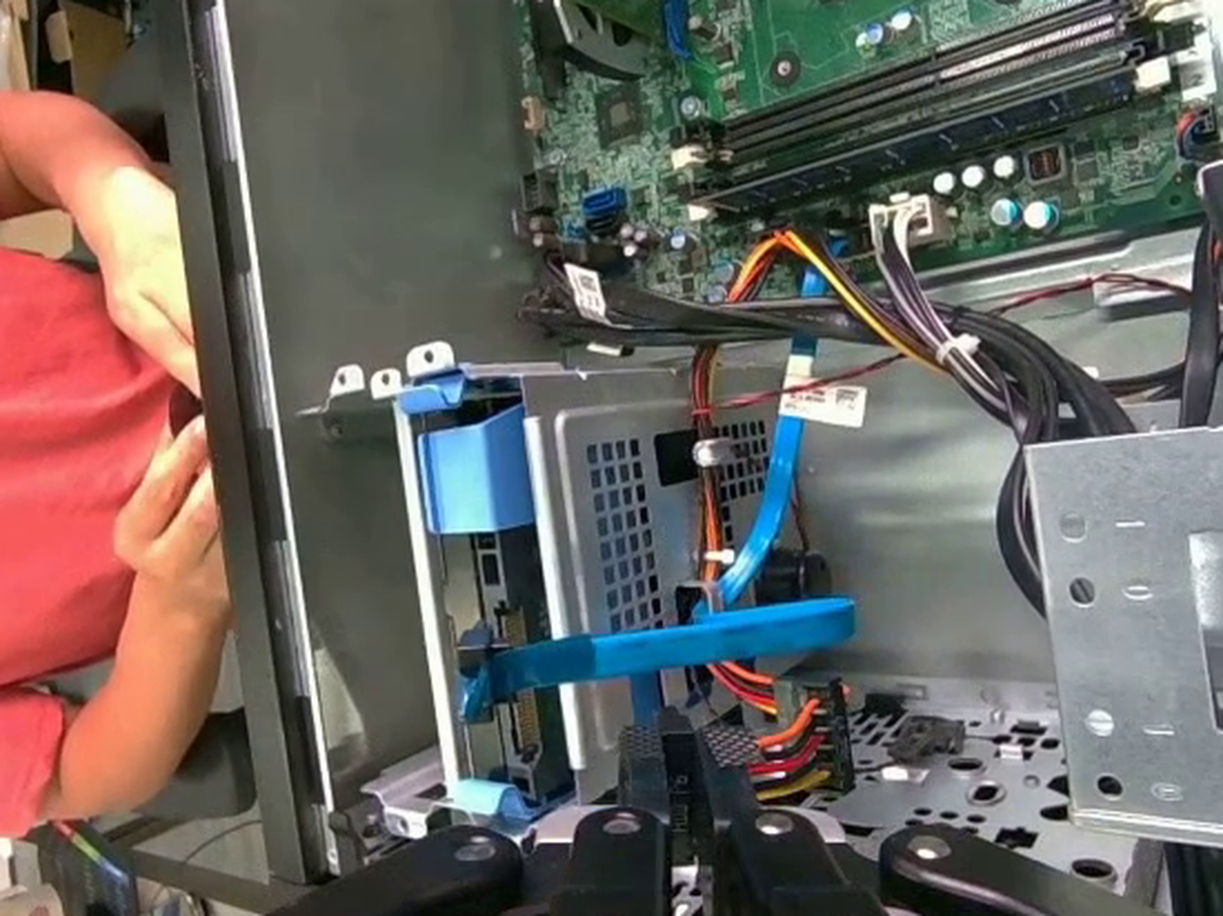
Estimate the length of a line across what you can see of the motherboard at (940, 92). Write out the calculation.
Physical size ≈ 25.4 cm
Opposite edges: (525, 92), (1217, 92)
Apparent size = 1217 - 525 = 692 px
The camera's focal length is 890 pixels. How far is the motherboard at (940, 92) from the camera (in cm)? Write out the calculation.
Distance from the camera = focal length * physical size / apparent size = 890 * 25.4 / 692 = 32.7 cm
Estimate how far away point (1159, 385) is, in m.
0.22
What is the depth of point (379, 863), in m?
0.10
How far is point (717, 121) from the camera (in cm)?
32.0
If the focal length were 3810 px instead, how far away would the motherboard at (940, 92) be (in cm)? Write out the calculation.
Distance from the camera = focal length * physical size / apparent size = 3810 * 25.4 / 692 = 139.8 cm
